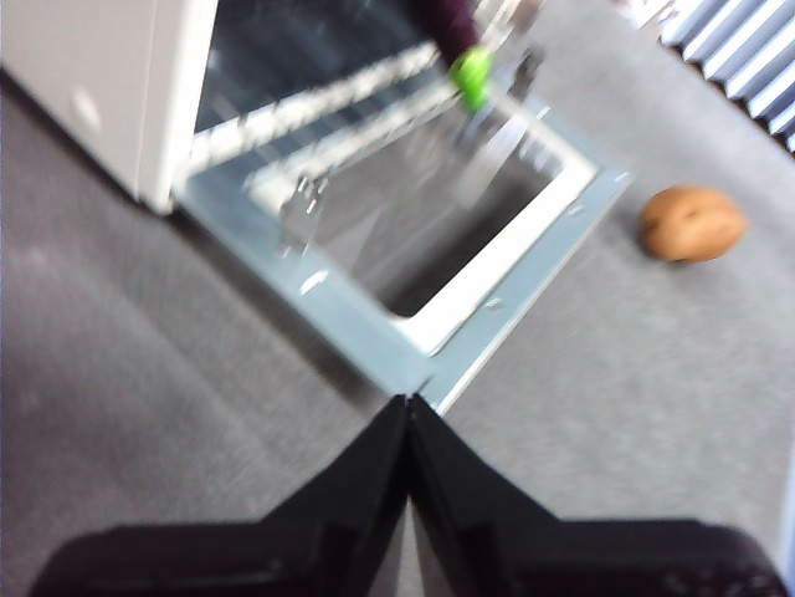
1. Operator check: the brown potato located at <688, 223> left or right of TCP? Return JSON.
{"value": "right"}
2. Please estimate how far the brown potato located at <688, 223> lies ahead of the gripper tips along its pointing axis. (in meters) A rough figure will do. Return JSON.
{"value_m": 0.33}
